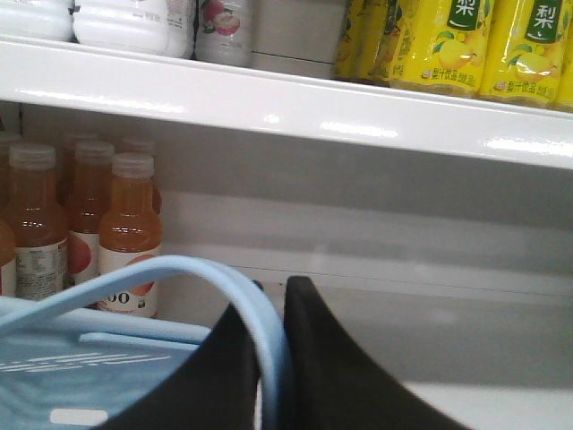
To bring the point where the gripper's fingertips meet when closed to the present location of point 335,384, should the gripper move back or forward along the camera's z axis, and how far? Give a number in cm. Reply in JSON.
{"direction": "back", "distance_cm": 5.1}

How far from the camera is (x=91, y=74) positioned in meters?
0.221

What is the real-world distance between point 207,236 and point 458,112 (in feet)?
1.501

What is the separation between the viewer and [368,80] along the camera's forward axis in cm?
45.2

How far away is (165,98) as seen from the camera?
226 mm

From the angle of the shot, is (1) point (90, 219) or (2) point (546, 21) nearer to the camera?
(2) point (546, 21)

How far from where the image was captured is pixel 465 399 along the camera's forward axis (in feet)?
1.518

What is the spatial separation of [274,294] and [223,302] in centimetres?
8.4

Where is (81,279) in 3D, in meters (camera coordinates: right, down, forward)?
(-0.215, 0.091, 0.482)

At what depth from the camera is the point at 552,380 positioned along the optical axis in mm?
524

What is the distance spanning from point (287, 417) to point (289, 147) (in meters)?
0.534

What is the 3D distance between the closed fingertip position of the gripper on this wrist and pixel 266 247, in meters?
0.534

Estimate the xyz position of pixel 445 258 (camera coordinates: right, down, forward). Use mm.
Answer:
(258, 96, 680)

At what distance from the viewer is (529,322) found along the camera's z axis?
65.5cm

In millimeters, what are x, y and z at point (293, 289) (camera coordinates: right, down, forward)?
(4, 23, 105)

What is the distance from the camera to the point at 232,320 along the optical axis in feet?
0.295

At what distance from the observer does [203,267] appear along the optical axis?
115mm

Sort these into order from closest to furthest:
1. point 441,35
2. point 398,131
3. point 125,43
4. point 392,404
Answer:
point 392,404 < point 398,131 < point 125,43 < point 441,35

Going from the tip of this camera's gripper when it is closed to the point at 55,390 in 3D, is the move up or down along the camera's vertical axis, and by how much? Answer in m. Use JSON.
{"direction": "down", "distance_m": 0.101}

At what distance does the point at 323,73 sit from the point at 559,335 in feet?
1.646

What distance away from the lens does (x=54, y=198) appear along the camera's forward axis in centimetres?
45.7

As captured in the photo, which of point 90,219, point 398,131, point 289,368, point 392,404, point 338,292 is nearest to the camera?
point 392,404

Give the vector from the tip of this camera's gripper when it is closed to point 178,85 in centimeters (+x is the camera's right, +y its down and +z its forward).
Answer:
(-5.1, -8.7, 10.5)

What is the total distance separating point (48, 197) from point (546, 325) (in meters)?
0.690

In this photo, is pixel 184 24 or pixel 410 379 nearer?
pixel 184 24

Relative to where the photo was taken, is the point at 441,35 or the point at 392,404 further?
the point at 441,35

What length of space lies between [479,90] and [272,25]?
12.41 inches
